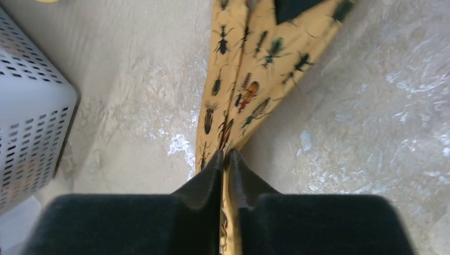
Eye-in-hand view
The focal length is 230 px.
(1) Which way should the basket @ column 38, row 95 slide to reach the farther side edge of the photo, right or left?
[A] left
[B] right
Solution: B
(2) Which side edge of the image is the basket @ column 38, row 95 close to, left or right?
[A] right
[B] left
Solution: B
